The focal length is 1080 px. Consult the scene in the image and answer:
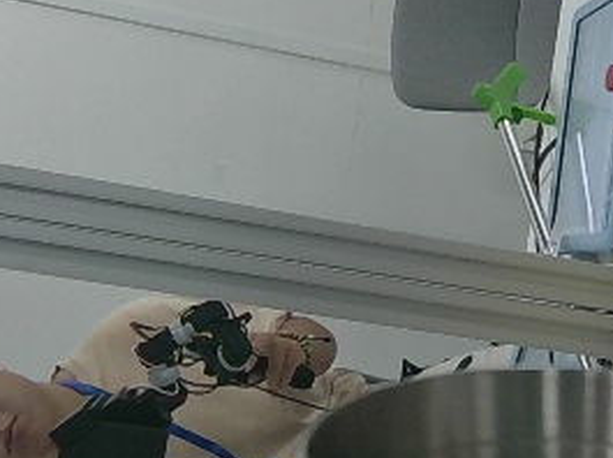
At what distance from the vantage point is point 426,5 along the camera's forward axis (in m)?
2.095

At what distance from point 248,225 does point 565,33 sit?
2.750 ft

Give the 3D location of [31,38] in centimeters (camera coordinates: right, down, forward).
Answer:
(-63.7, -44.7, 261.4)

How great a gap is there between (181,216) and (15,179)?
0.324 ft

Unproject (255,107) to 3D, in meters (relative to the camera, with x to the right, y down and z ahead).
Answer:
(-0.122, -0.296, 2.652)

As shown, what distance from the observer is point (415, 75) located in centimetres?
206.6

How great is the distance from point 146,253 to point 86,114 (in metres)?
2.006

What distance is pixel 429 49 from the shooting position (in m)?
2.079

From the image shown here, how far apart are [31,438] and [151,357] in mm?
416

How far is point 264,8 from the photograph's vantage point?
8.763 feet

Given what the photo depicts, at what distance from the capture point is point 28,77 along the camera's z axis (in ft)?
8.556

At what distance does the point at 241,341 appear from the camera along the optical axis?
1.347m

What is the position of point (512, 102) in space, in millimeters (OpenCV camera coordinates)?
(264, -162, 1362)

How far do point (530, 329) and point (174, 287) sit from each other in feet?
0.747

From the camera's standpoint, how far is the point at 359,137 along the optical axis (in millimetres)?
2671

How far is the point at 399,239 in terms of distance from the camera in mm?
683

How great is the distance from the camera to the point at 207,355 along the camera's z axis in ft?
4.554
